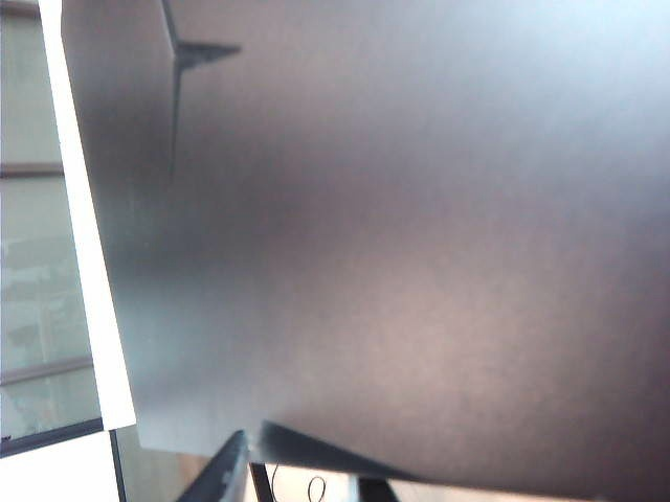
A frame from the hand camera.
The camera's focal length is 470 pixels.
[INFO] depth of the spot at (335,246): 85 mm
[INFO] the spot at (188,66) or the spot at (73,392) farther away: The spot at (73,392)
[INFO] the spot at (44,101) depth: 2154 mm
[INFO] Euclidean the spot at (44,101)–the spot at (335,246): 2551 mm
[INFO] the spot at (81,483) distance to camera: 1054 mm
[INFO] the spot at (21,62) z-depth: 2136 mm
[INFO] the spot at (223,47) depth estimate: 109 mm
